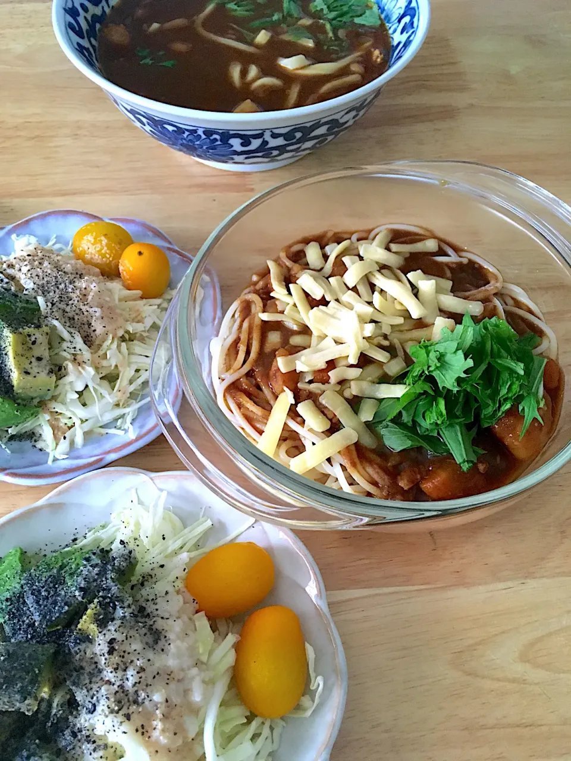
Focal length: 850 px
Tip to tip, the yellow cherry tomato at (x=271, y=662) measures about 4.1 cm.
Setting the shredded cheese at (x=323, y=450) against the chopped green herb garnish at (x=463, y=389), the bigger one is the chopped green herb garnish.
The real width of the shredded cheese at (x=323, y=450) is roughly 0.7 cm.
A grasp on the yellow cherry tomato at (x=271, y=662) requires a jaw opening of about 2.6 cm.
